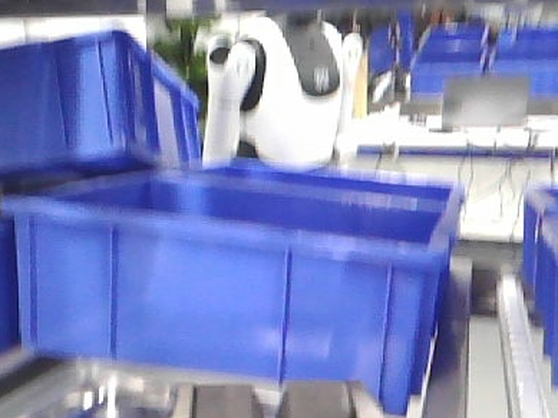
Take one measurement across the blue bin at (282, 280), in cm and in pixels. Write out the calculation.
Real size ≈ 45.3 cm
Opposite edges: (15, 249), (440, 299)
Apparent size = √((440 - 15)² + (299 - 249)²) = 428 px
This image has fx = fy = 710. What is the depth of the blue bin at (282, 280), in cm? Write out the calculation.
Distance from the camera = focal length · real size / apparent size = 710 · 45.3 / 428 = 75.1 cm
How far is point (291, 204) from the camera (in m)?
1.017
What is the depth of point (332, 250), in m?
0.667
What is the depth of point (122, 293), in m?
0.751
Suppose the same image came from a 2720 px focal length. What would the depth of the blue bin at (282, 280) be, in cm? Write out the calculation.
Distance from the camera = focal length · real size / apparent size = 2720 · 45.3 / 428 = 287.9 cm
